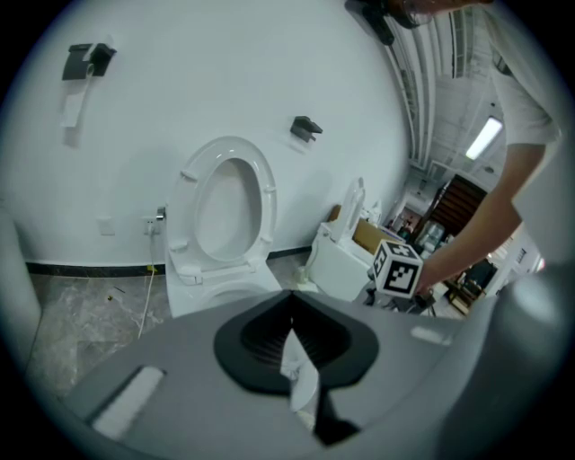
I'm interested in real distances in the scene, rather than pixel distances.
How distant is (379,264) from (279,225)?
92.7 cm

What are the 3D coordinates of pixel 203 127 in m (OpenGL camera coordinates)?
(-0.374, 0.444, -0.468)

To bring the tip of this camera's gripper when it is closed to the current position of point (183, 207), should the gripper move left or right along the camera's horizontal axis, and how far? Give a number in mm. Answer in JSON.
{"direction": "left", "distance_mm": 274}

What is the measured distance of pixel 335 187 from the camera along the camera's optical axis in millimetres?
1315

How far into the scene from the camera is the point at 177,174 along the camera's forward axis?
503 mm

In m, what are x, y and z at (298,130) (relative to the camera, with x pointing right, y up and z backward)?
(0.072, 0.587, -0.728)

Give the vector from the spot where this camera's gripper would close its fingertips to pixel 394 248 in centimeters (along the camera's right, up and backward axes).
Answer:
(18.5, 1.3, -9.2)

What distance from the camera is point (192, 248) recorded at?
34.1cm

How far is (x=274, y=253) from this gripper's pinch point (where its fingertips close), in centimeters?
117.0

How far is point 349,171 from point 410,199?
5.167 m

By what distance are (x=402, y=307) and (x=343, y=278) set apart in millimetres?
890

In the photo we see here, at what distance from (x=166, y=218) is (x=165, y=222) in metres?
0.019

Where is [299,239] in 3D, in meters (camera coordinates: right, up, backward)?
(0.133, -0.141, -1.403)

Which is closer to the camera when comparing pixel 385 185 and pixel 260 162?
pixel 260 162

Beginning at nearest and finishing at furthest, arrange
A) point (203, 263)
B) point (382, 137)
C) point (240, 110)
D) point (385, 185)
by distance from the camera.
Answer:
point (203, 263) → point (240, 110) → point (382, 137) → point (385, 185)

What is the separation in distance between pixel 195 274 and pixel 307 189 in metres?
0.971

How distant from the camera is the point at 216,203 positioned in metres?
0.400

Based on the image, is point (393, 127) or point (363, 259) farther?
point (393, 127)

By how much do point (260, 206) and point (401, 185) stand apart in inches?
204.18

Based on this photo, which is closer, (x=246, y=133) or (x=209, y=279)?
(x=209, y=279)

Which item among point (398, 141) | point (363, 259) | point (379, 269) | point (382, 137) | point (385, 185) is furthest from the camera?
point (385, 185)

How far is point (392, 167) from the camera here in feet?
7.212

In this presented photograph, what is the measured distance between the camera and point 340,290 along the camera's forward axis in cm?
101.6

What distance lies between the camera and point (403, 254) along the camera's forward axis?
0.182 metres

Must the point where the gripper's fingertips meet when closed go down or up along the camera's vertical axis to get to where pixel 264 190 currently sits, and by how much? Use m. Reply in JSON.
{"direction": "up", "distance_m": 0.173}

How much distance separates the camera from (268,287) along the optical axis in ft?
1.593

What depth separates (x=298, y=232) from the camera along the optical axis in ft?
4.339
